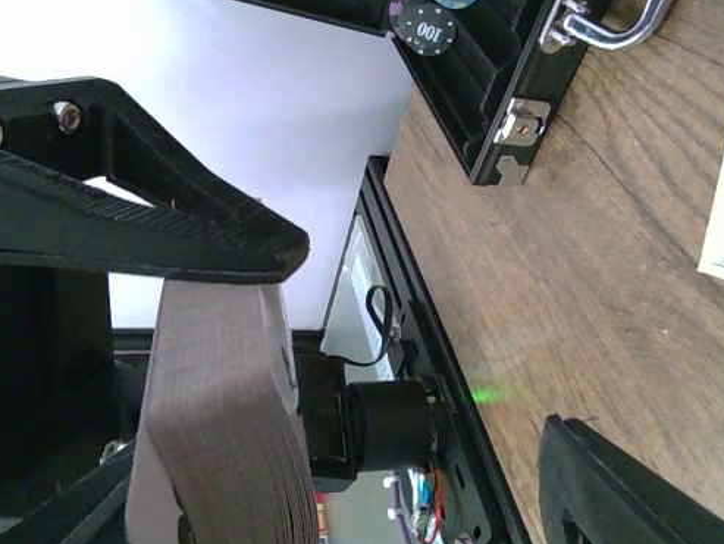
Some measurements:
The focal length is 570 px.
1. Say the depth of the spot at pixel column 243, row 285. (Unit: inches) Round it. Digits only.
4
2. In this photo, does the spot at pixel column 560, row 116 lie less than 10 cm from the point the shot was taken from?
no
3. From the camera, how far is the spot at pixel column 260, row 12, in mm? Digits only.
499
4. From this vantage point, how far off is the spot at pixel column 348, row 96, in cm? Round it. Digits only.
57
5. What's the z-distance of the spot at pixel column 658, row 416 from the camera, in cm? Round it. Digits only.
24
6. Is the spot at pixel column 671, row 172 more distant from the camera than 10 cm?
yes
